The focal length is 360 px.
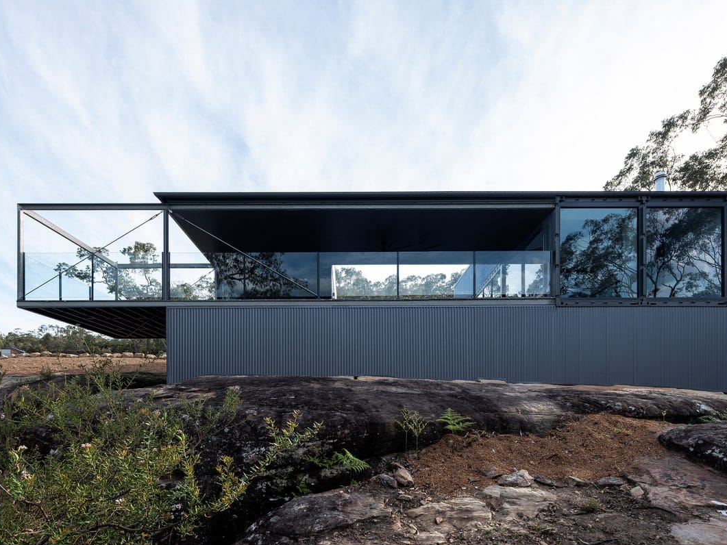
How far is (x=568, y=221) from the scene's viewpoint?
898cm

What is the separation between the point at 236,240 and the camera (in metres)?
12.5

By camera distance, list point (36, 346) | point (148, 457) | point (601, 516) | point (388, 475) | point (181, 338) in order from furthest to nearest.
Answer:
point (36, 346), point (181, 338), point (388, 475), point (601, 516), point (148, 457)

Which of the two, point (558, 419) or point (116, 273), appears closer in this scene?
point (558, 419)

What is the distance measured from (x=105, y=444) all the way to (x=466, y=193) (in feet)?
27.0

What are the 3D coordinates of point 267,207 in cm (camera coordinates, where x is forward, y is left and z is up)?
(901, 242, 165)

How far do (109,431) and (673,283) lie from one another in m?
11.5

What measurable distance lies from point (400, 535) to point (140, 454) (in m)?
1.94

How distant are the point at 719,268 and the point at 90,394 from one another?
42.0 ft

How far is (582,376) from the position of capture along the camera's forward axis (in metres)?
8.43

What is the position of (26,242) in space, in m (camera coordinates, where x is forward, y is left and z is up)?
(8.73, 8.10, 0.73)

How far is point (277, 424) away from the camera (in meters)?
4.00

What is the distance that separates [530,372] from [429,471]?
19.2 ft

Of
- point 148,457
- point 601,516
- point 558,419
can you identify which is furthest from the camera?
point 558,419

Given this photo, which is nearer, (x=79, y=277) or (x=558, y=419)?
(x=558, y=419)

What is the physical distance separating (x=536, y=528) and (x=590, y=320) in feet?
24.1

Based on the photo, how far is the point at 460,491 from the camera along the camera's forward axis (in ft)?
10.9

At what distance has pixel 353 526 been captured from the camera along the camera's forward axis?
110 inches

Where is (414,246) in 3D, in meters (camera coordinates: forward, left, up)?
(12.15, -1.77, 0.92)

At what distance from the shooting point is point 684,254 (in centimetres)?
891

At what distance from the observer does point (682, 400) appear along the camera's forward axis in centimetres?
560

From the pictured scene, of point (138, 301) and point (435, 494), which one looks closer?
point (435, 494)

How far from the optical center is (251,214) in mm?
9705
